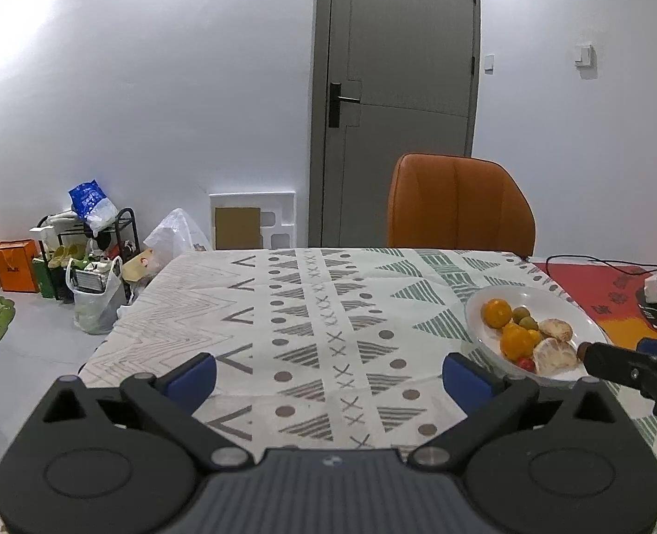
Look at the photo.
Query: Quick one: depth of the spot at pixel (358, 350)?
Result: Estimated at 37.9 cm.
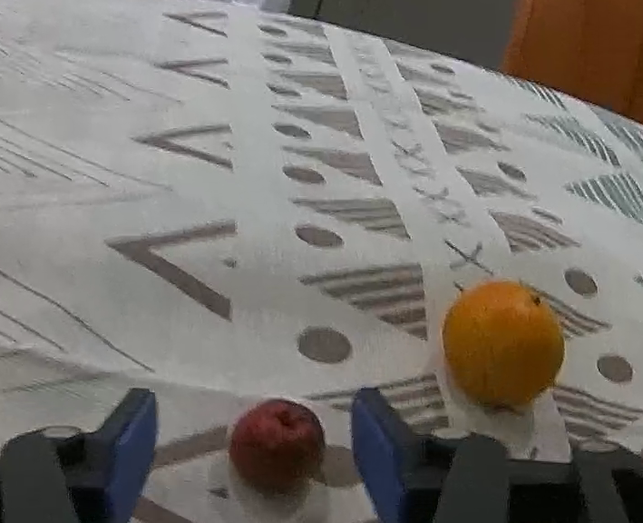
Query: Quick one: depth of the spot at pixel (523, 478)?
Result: Estimated at 9.4 cm.
